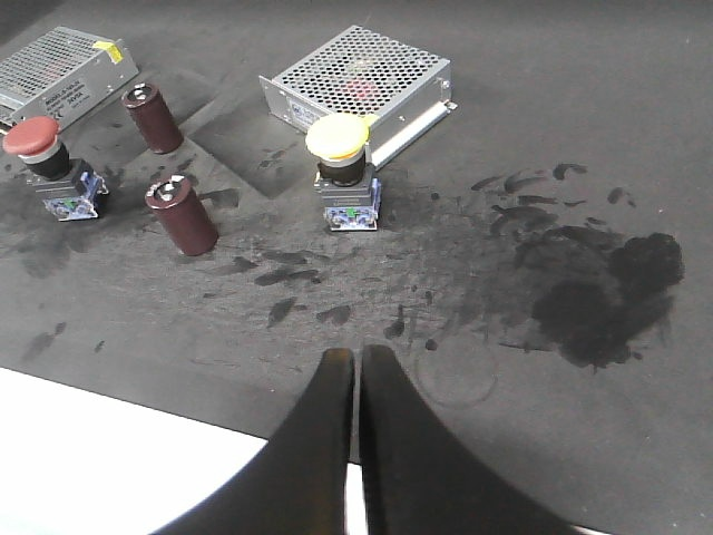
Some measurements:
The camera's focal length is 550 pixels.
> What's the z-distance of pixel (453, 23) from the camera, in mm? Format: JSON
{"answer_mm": 531}
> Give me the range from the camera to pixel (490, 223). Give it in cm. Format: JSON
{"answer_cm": 37}
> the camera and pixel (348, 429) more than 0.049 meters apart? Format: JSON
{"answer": true}
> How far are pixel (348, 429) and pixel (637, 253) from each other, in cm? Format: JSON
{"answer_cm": 29}
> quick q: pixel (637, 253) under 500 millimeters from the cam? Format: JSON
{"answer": true}
